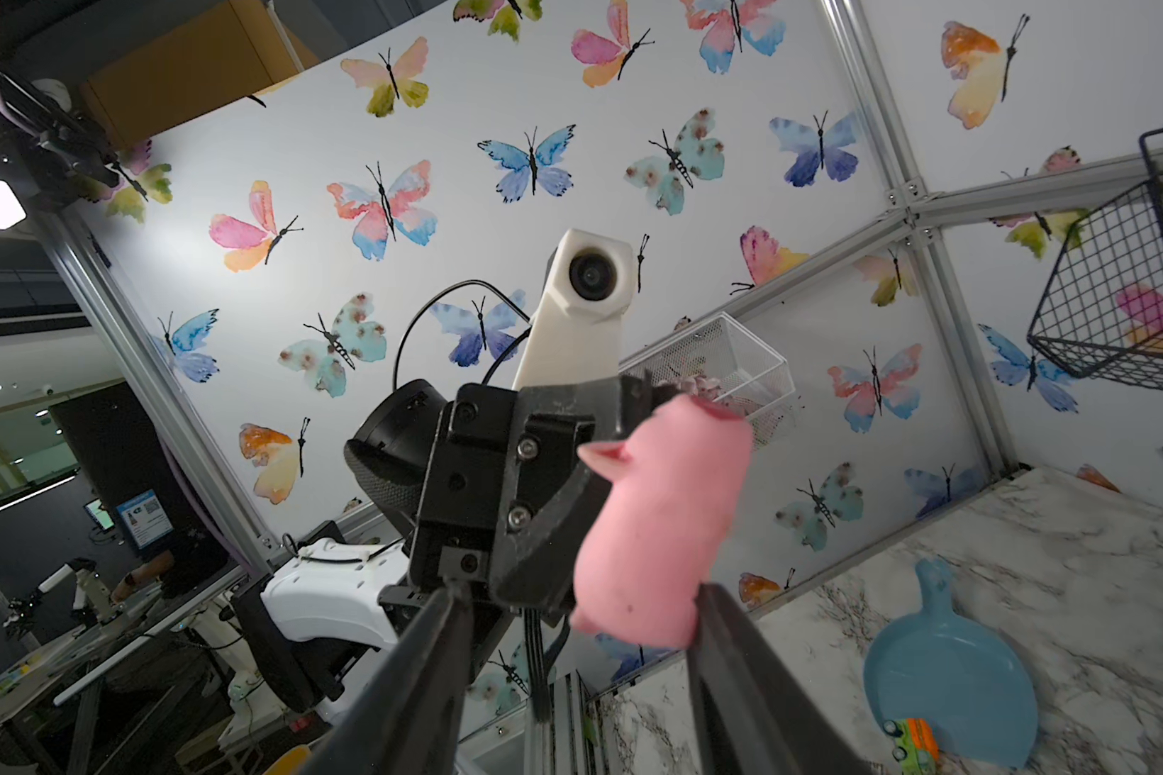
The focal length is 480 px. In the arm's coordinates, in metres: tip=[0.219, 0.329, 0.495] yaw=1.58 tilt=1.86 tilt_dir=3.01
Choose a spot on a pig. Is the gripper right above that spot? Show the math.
Pig: at (677, 469)
Where the gripper would land: (573, 628)
Gap right in the image ~ 0.031 m
Gap up in the image ~ -0.007 m (as if seen from straight overhead; perspective puts the point's pixel above the landing spot)
Image right, in the arm's axes = (cos(yaw), sin(yaw)) = (cos(1.58), sin(1.58)) = (-0.009, 1.000)
Image up, in the arm's axes = (-sin(yaw), cos(yaw)) = (-1.000, -0.009)
Move = gap right * image right + gap up * image up = 0.031 * (-0.009, 1.000) + (-0.007) * (-1.000, -0.009) = (0.007, 0.031) m
Target = tip + move = (0.219, 0.329) + (0.007, 0.031) = (0.226, 0.360) m
Distance to move = sqrt(0.007**2 + 0.031**2) = 0.032 m
Lined up (within 0.02 m)? 0.032 >= 0.02, so no
